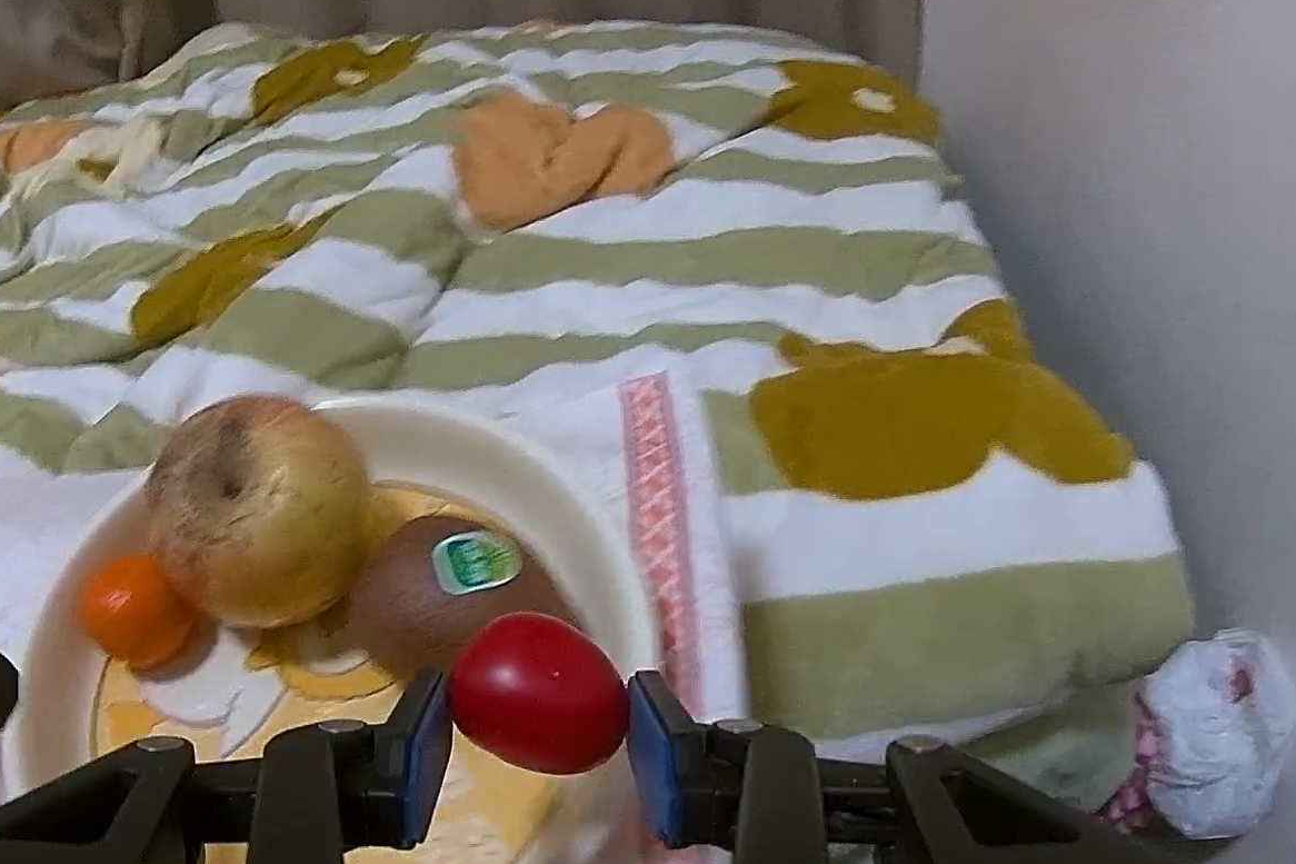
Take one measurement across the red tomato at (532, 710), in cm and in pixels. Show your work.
Physical size ≈ 2.6 cm
Endpoints: (502, 761), (581, 631)
Size in the image = √((581 − 502)² + (761 − 631)²) = 152 px
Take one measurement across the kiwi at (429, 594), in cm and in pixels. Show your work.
Physical size ≈ 5.9 cm
Endpoints: (346, 623), (537, 557)
Size in the image = √((537 − 346)² + (623 − 557)²) = 202 px
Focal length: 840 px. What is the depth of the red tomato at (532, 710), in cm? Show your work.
Distance = focal length × physical size / size in the image = 840 × 2.6 / 152 = 14.4 cm
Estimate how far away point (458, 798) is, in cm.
22.5
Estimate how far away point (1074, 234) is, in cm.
71.2
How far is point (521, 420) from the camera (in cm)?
33.7
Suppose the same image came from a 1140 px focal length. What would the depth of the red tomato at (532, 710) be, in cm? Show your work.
Distance = focal length × physical size / size in the image = 1140 × 2.6 / 152 = 19.5 cm
